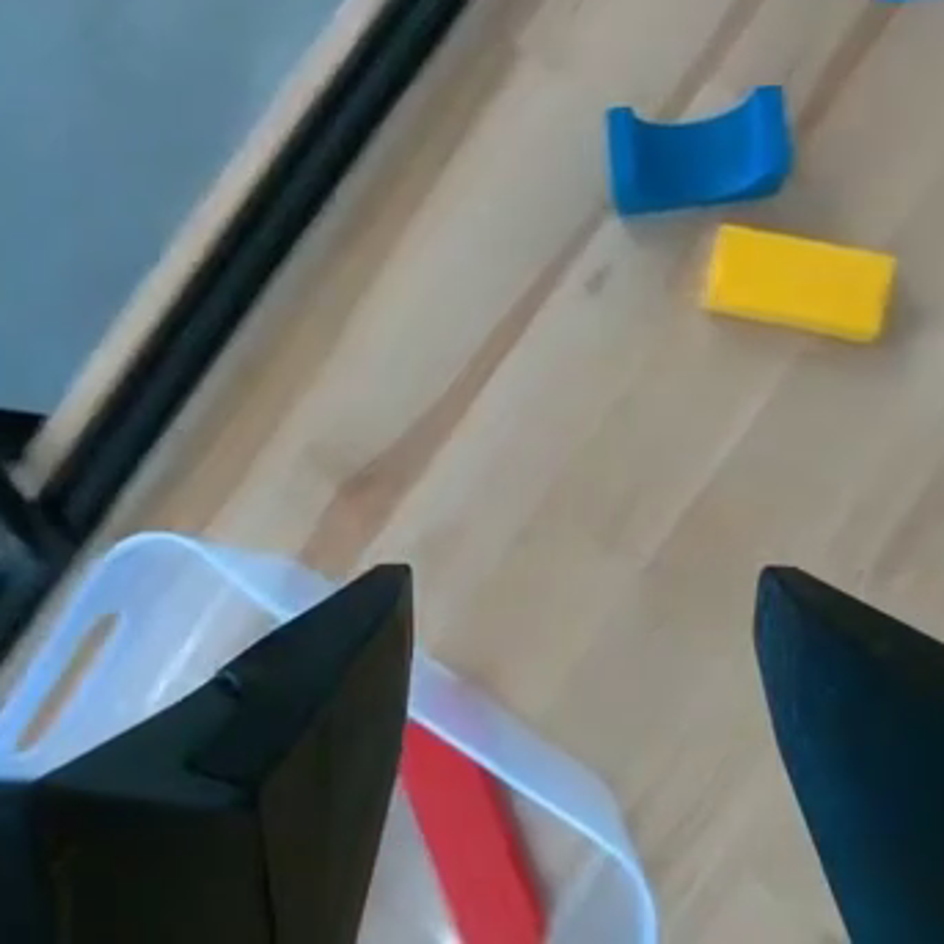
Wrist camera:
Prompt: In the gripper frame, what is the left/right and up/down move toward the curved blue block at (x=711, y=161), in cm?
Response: Move the gripper 6 cm right and 5 cm up.

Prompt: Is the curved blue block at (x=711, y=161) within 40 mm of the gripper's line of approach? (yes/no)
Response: no

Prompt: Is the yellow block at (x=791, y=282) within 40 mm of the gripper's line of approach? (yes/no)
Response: no

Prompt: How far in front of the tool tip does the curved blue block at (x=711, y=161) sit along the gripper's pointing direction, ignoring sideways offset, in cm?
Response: It's 25 cm.

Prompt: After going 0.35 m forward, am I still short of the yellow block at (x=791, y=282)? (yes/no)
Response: no

